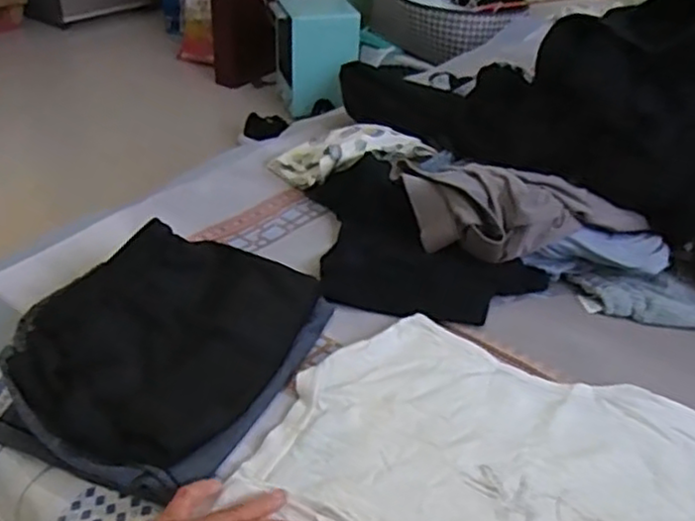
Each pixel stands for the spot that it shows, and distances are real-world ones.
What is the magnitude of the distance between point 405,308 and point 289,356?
15.5cm

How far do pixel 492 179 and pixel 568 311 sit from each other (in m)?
0.17

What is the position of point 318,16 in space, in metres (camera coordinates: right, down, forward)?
(-0.089, -0.759, 2.158)

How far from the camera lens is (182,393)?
2.014ft

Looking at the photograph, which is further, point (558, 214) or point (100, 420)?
point (558, 214)

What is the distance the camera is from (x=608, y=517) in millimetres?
560

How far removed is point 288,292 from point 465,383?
200 millimetres

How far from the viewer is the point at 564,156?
0.84 meters

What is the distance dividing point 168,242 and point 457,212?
0.32m

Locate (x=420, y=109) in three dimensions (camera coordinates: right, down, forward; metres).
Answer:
(0.110, -0.226, 1.040)

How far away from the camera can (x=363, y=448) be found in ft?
1.98

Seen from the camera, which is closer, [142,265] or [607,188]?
[142,265]

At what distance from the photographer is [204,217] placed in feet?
3.12

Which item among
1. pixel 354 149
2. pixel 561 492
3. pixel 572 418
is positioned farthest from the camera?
pixel 354 149

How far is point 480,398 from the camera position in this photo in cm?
65.5

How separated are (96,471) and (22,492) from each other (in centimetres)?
9.8

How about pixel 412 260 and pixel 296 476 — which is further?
pixel 412 260

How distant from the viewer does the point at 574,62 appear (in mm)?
818

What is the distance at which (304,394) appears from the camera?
65.1cm

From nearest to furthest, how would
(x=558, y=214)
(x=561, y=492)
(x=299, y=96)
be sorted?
(x=561, y=492), (x=558, y=214), (x=299, y=96)

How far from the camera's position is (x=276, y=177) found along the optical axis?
3.354 feet

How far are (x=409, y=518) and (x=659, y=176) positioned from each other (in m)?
0.49

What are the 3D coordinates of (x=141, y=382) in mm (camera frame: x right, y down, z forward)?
(-180, 107, 611)
